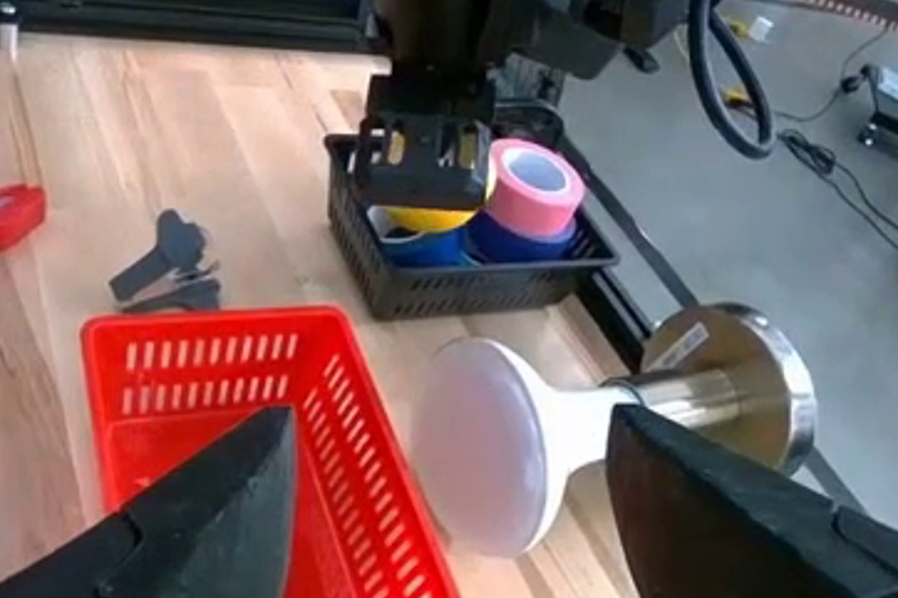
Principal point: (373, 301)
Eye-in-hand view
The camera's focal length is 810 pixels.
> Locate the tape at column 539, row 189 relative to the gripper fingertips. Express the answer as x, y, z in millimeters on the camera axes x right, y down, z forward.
(74, -79, 344)
